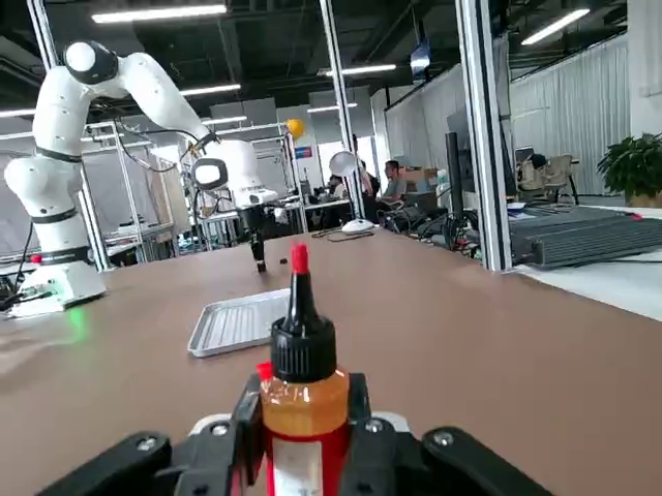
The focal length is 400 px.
Question: Is it the spot at pixel (x=331, y=390) or the spot at pixel (x=224, y=453) that's farther from the camera? Reply in plain English.
Answer: The farther one is the spot at pixel (x=331, y=390).

Question: Give me the direct distance from the upright oil bottle at (x=305, y=397) to the spot at pixel (x=331, y=390). Reply in plain English.
Answer: About 0.009 m, straight-line.

Question: How far into the scene is the upright oil bottle at (x=305, y=397), counting from the camera? Reply in plain English.
Answer: Maybe 0.124 m.

Question: is the spot at pixel (x=44, y=266) further away than 0.5 m from cam
Reply YES or NO.
Answer: YES

Question: How far is the spot at pixel (x=534, y=469) from me, looking through this camera? Reply in plain English.
Answer: Close to 0.274 m.

Question: how far away is the spot at pixel (x=143, y=438) from the spot at pixel (x=534, y=469)
Reply in plain English.
Answer: I get 0.273 m.

